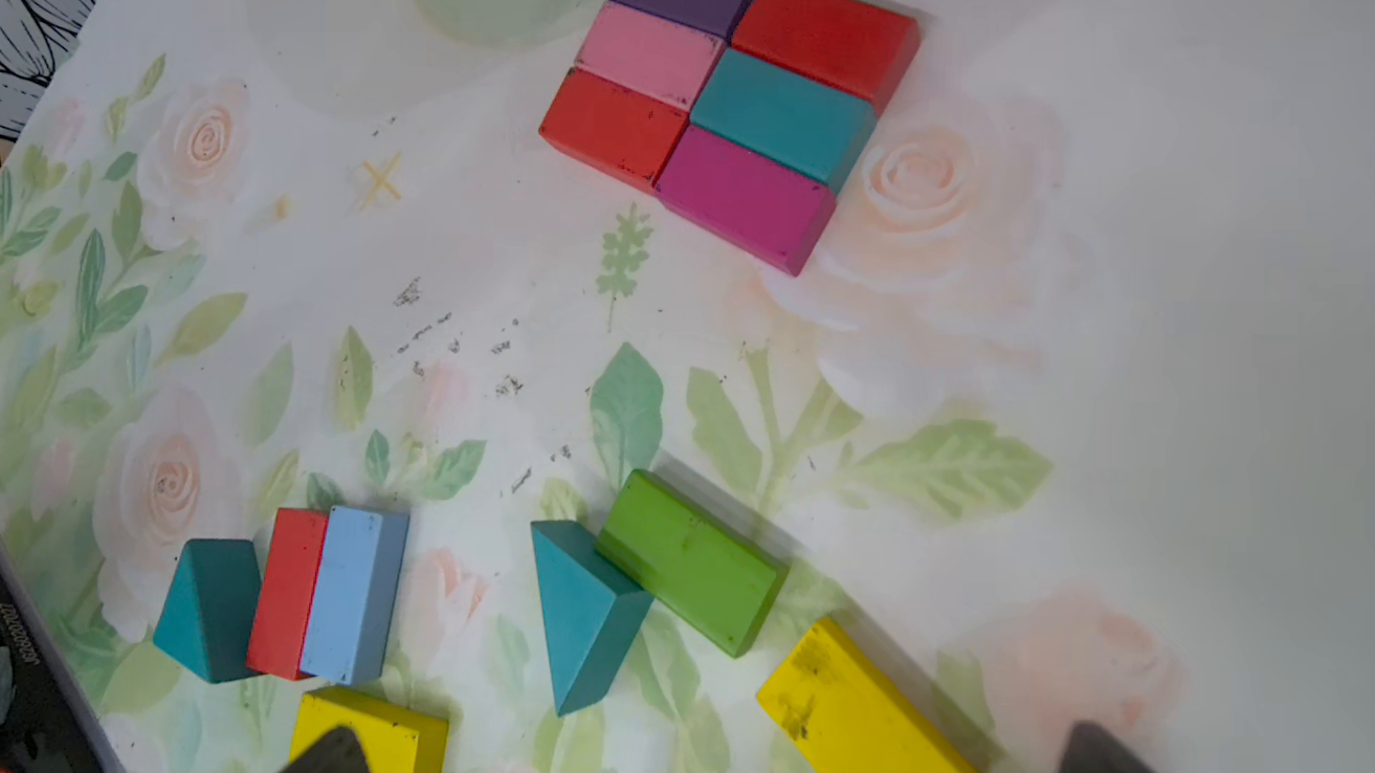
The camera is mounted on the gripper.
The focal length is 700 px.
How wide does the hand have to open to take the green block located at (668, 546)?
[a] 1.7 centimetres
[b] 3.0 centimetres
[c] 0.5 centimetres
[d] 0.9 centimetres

b

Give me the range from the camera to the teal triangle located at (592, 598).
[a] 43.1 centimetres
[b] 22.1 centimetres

b

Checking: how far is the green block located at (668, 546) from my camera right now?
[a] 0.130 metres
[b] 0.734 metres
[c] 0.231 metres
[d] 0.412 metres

c

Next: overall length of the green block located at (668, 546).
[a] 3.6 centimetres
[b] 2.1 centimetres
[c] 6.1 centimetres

c

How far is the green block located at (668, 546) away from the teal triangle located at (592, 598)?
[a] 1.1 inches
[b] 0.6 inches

a

